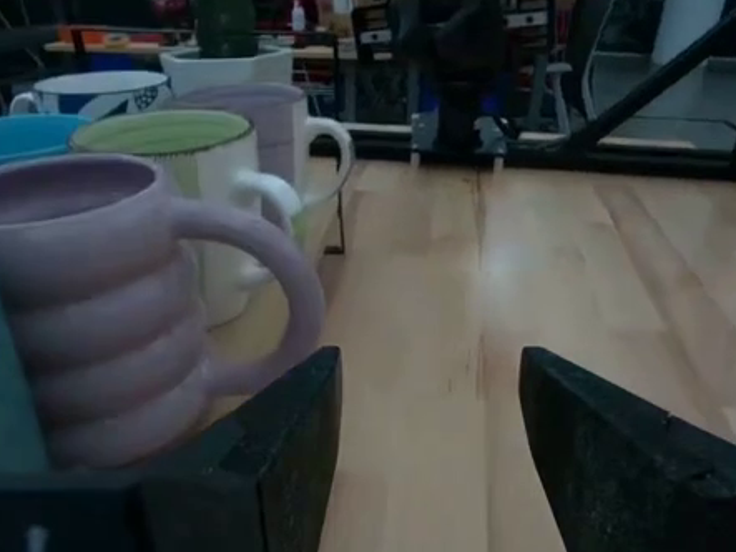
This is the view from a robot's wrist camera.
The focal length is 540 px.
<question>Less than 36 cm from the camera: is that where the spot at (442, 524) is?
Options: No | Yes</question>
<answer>Yes</answer>
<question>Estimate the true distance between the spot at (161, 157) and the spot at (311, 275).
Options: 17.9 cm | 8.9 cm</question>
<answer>8.9 cm</answer>
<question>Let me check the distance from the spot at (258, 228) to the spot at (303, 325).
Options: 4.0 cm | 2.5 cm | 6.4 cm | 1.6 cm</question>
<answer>4.0 cm</answer>
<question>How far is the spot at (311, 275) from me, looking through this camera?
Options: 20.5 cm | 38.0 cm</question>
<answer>20.5 cm</answer>
